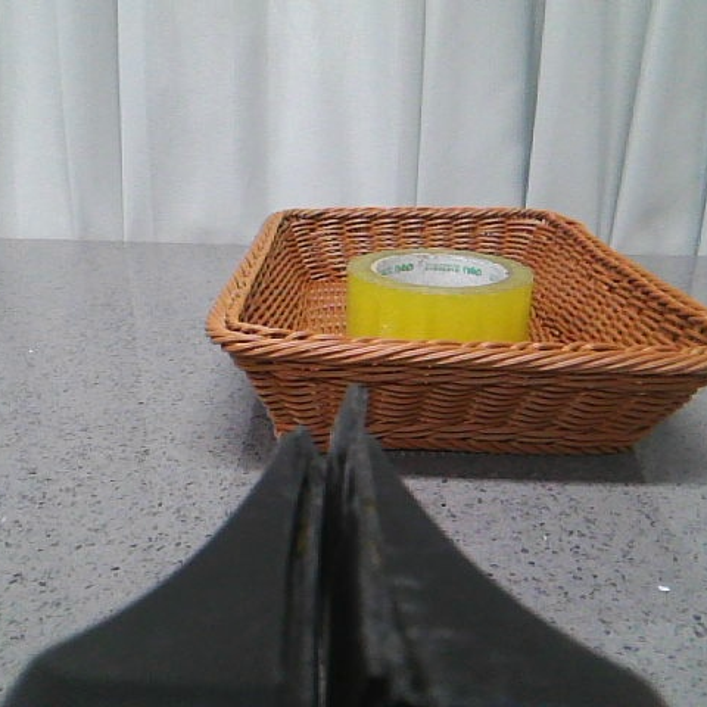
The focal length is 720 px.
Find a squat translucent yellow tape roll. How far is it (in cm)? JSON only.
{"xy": [414, 293], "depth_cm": 38.9}
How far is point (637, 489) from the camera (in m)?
0.32
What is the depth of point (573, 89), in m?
0.73
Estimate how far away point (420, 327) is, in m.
0.39
